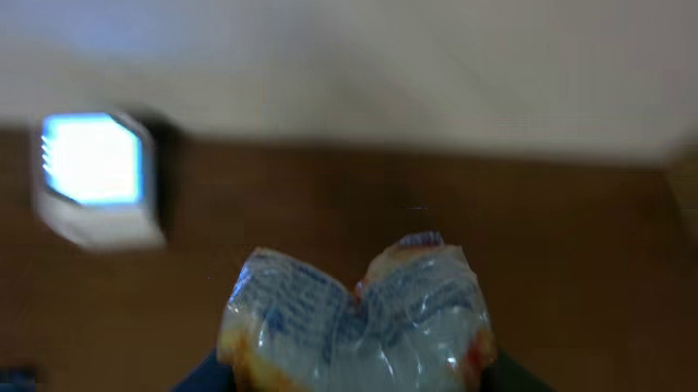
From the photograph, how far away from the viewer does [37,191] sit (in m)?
0.40

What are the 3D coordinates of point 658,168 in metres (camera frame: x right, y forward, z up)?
(0.516, 0.578, 0.044)

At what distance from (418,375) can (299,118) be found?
1.313ft

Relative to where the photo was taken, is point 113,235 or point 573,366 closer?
point 113,235

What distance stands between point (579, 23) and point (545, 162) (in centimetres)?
25.4

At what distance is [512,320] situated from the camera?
43.0cm

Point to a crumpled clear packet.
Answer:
(354, 316)

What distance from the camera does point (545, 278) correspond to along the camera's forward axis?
1.515 ft

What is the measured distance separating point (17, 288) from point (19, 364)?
7.4cm

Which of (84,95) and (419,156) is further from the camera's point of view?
(419,156)

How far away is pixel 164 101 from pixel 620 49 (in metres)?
0.49

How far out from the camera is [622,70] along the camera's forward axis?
15.39 inches

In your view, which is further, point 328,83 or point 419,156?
point 419,156

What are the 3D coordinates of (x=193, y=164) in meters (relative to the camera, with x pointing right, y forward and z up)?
(-0.191, 0.443, 0.037)

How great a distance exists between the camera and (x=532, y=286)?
45.3 cm

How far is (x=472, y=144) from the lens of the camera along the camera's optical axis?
0.52 m

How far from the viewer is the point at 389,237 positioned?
17.51 inches

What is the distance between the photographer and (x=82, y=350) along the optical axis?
13.56 inches
